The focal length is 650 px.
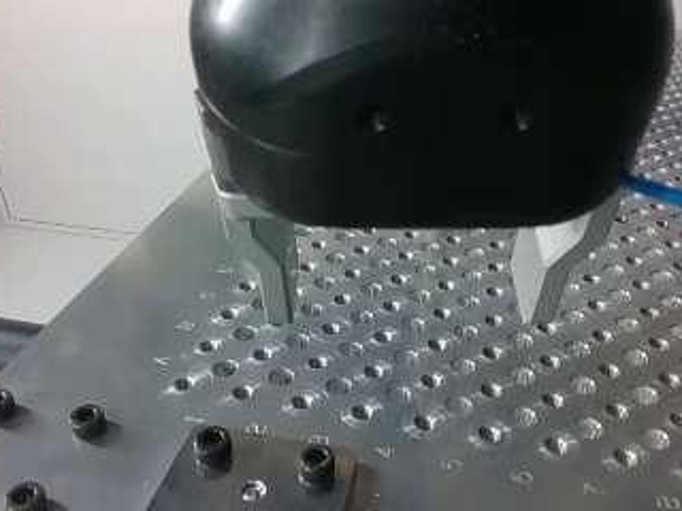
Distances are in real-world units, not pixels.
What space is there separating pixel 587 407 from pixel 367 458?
0.076 meters

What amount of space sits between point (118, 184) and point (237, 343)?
4.608 ft

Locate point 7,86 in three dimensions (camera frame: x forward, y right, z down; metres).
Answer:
(1.467, -0.733, -0.372)

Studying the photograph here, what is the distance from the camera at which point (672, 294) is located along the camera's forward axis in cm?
26.4

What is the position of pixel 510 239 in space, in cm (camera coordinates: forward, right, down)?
(30.2, 7.9, -0.8)

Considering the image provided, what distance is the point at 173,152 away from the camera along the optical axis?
4.794 feet

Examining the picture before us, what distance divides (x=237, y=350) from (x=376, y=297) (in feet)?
0.201

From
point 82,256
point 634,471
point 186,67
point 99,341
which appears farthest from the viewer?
point 82,256

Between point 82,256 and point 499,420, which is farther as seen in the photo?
point 82,256

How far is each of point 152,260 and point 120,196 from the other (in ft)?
4.436

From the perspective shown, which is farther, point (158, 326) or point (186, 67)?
point (186, 67)

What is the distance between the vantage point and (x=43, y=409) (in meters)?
0.205

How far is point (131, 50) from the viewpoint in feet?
4.436

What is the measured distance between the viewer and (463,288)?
10.51 inches

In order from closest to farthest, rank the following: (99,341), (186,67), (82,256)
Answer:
(99,341)
(186,67)
(82,256)

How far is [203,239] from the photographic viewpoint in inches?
11.75

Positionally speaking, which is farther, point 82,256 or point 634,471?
point 82,256

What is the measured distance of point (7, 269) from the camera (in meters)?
1.492

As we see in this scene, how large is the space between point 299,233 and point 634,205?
0.574 ft

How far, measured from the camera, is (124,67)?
137.5 cm

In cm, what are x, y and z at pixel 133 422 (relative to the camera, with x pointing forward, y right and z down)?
(20.0, -6.4, 5.2)

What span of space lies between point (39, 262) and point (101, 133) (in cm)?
33.3

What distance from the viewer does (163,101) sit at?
1.399m
